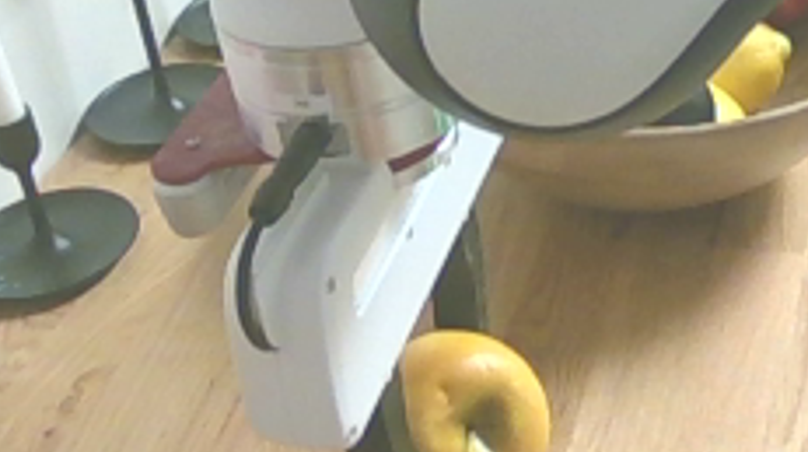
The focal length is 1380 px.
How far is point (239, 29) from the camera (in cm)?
44.5
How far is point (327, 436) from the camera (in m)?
0.445
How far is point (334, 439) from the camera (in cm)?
44.6
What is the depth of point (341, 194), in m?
0.451
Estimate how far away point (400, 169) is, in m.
0.479
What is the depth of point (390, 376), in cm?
50.0
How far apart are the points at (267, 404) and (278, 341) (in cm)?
2.7
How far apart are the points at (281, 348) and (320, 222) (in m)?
0.041
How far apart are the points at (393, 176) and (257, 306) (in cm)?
7.7
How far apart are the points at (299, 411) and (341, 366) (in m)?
0.020
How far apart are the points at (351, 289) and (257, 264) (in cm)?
4.2
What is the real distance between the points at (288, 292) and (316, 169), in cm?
4.4
